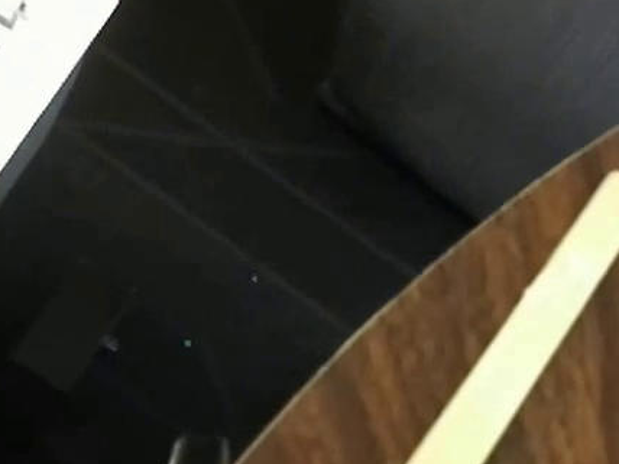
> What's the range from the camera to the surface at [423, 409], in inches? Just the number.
8.3
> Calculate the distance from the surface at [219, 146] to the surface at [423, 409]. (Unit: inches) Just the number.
47.7
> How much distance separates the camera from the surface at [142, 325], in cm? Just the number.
132.1
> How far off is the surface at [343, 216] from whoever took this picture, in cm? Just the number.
140.3
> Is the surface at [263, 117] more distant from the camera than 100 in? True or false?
false
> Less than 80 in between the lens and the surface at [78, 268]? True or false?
true
